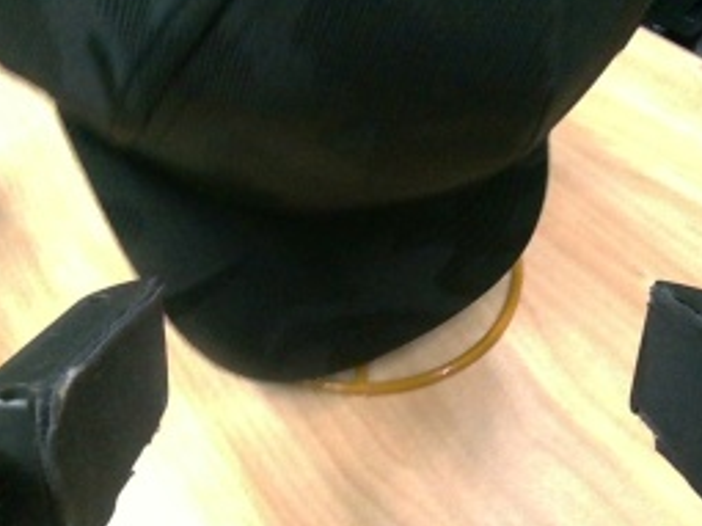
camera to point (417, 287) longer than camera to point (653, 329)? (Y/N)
Y.
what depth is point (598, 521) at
21.8 cm.
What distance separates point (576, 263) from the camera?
29.8 cm.
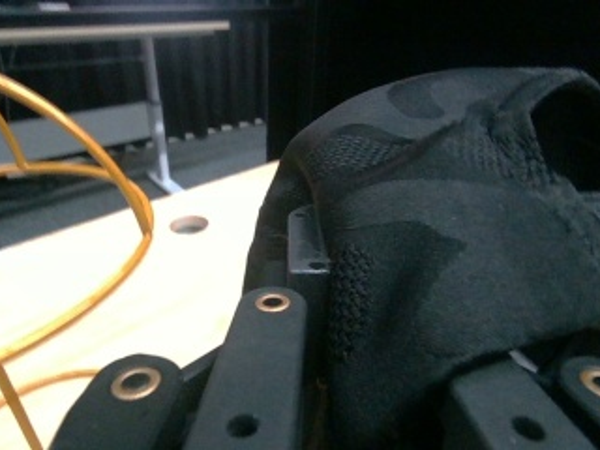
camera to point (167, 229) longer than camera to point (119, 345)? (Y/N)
Y.
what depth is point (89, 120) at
159.3 cm.
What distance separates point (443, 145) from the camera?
7.8 cm.
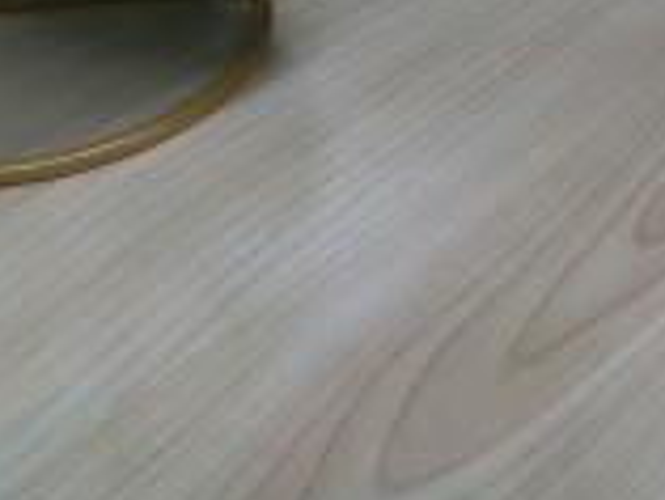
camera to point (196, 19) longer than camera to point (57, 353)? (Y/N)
Y.
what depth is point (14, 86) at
23.8 cm.
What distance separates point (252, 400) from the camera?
17.5 cm.
